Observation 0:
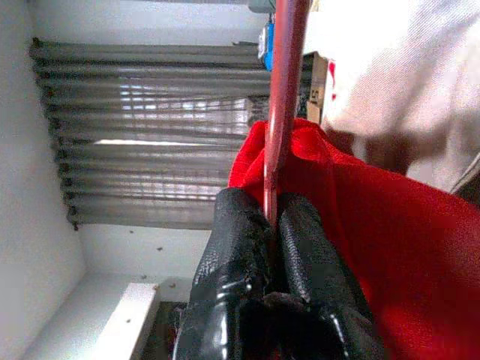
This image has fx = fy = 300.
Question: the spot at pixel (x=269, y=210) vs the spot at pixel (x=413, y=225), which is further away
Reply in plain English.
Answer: When the spot at pixel (x=269, y=210) and the spot at pixel (x=413, y=225) are compared by camera distance, the farther is the spot at pixel (x=413, y=225).

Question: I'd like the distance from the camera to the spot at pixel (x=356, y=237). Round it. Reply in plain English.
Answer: The spot at pixel (x=356, y=237) sits 4in from the camera.

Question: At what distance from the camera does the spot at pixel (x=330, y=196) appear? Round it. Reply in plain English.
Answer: Measured from the camera, the spot at pixel (x=330, y=196) is 4in away.

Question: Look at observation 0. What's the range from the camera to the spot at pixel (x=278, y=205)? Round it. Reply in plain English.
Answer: The depth at the spot at pixel (x=278, y=205) is 3in.

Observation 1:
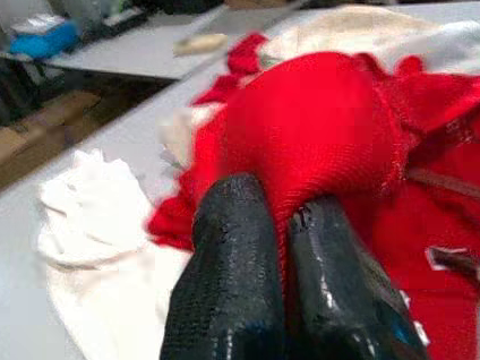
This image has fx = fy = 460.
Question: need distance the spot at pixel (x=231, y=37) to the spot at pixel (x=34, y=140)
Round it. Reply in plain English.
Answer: The vector from the spot at pixel (x=231, y=37) to the spot at pixel (x=34, y=140) has a length of 25in.

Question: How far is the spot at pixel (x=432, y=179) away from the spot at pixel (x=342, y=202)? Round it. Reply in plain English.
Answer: The vector from the spot at pixel (x=432, y=179) to the spot at pixel (x=342, y=202) has a length of 8in.

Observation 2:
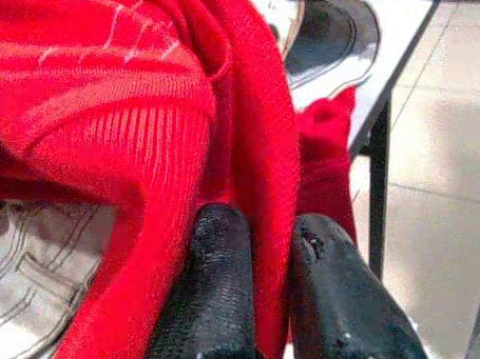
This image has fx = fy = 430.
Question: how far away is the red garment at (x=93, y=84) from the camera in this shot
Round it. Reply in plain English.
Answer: The camera sees the red garment at (x=93, y=84) at a depth of 3in.

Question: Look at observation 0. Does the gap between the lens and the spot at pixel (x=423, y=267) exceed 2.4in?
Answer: Yes.

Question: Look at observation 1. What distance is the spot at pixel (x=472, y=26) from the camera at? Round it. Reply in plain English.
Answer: The range from the camera to the spot at pixel (x=472, y=26) is 15in.

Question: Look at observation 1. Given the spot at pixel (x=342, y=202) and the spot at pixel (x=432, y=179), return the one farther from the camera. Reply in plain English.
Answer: Comparing how far the spot at pixel (x=342, y=202) and the spot at pixel (x=432, y=179) are from the camera, the farther is the spot at pixel (x=432, y=179).

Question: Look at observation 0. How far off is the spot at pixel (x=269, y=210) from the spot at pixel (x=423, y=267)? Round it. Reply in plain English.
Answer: distance from the spot at pixel (x=423, y=267) to the spot at pixel (x=269, y=210) is roughly 2in

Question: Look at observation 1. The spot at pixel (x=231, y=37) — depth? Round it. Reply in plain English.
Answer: From where the picture was taken, the spot at pixel (x=231, y=37) is about 35in away.

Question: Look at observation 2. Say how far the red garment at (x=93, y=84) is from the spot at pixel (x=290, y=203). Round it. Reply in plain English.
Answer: distance from the red garment at (x=93, y=84) to the spot at pixel (x=290, y=203) is roughly 2in

